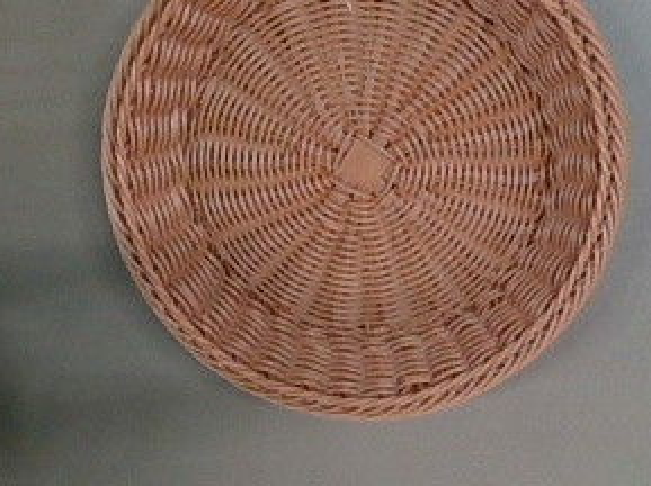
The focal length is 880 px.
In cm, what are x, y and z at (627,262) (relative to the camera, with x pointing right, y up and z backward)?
(19.0, -1.2, -53.9)

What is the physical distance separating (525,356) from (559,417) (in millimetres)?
87

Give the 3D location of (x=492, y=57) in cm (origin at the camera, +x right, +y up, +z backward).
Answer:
(9.8, 10.7, -51.4)

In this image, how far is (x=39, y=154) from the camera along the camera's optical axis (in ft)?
1.85

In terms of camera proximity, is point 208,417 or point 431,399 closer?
point 431,399

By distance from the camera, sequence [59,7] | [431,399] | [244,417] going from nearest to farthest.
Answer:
[431,399], [59,7], [244,417]

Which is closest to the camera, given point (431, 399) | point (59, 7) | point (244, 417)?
point (431, 399)

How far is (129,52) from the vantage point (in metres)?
0.51

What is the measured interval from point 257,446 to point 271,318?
0.10 meters

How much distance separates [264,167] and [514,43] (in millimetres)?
165

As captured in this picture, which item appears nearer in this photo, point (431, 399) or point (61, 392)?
point (431, 399)

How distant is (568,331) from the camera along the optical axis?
551 millimetres

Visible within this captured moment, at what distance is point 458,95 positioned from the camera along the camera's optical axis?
0.52m

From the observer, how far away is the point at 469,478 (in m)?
0.58

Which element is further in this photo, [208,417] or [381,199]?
[208,417]

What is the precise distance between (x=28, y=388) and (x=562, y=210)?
0.37 metres

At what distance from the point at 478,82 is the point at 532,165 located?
2.32 inches

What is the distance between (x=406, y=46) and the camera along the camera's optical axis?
0.52 meters

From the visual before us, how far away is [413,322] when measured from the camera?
54.5 centimetres

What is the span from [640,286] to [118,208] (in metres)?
0.32

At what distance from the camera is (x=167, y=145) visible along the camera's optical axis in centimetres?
53.8

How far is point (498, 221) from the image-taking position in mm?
532

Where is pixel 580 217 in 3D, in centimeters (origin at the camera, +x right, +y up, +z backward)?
(14.6, 1.5, -49.4)
